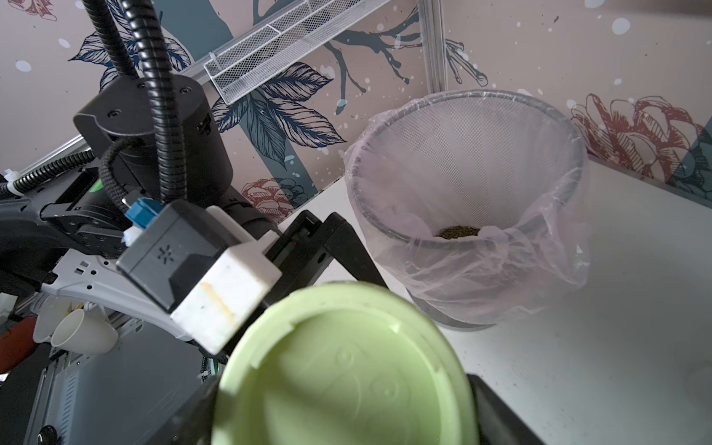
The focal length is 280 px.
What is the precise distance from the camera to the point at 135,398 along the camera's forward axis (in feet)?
1.86

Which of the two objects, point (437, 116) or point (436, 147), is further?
point (436, 147)

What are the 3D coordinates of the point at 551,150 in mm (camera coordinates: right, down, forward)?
(211, -72, 320)

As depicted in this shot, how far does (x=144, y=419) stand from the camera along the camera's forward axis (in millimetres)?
533

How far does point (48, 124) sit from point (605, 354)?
37.18 inches

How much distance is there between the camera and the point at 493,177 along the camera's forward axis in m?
0.44

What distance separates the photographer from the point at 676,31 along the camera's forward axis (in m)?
0.43

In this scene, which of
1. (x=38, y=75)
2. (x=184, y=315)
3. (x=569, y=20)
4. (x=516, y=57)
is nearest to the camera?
(x=184, y=315)

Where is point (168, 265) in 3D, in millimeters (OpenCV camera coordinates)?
(-65, 14, 95)

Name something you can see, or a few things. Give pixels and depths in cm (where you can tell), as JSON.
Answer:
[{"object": "clear bin", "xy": [469, 188]}, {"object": "pale green lid", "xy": [347, 385], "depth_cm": 9.0}]

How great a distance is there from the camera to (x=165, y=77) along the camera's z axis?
106mm

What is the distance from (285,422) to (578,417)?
44.9 centimetres

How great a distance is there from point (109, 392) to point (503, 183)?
884 mm

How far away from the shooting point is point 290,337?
0.09 metres

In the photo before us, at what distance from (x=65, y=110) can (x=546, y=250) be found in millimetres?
744

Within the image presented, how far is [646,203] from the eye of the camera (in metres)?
0.51

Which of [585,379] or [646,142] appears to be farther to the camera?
[646,142]

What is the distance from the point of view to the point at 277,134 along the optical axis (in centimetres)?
70.7
